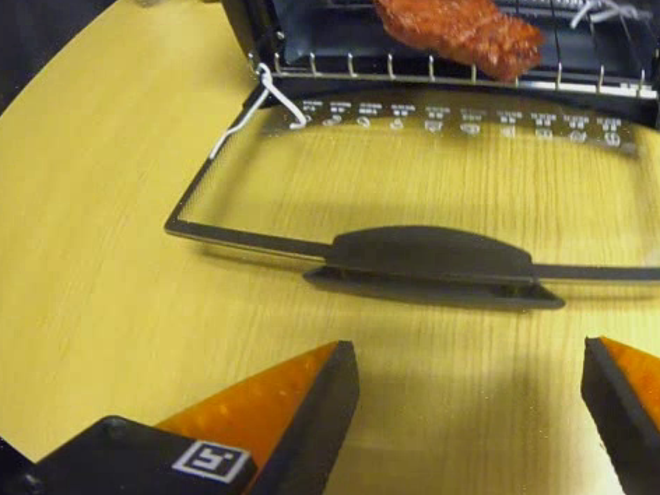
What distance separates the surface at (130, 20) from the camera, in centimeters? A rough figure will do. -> 46 centimeters
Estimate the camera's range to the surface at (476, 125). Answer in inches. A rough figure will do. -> 10 inches
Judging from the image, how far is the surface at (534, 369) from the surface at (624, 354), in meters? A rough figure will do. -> 0.07 meters
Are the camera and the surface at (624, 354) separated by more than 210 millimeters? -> no
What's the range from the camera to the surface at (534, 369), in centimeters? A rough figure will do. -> 19 centimeters
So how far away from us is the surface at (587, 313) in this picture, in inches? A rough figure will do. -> 7 inches
